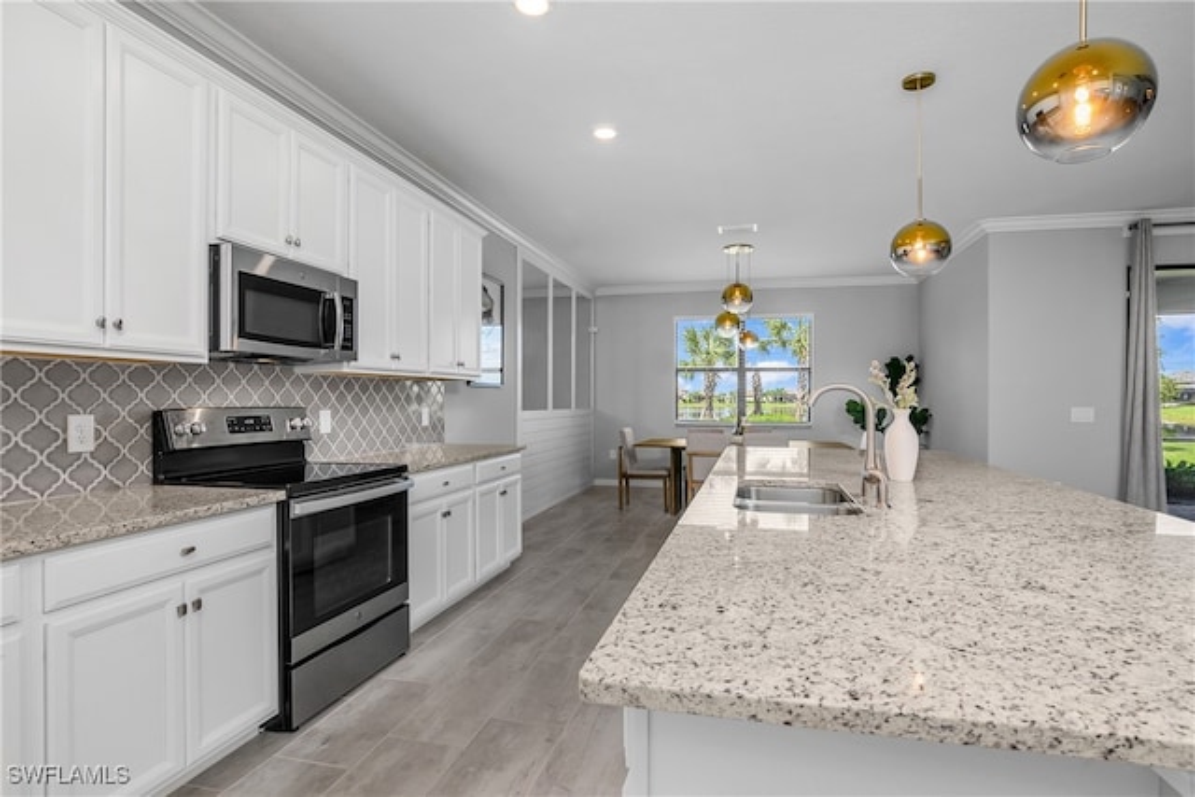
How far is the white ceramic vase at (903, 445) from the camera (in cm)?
239.1
